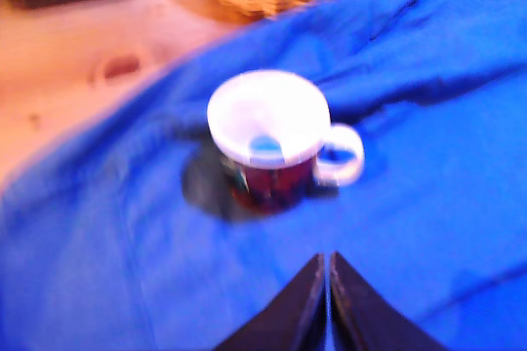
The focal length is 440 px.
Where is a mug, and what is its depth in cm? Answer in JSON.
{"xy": [280, 145], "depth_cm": 28.0}
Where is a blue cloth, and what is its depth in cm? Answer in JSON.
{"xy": [475, 85], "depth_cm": 41.9}
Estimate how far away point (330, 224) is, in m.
0.332
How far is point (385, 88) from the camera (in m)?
0.370
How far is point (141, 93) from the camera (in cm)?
35.8
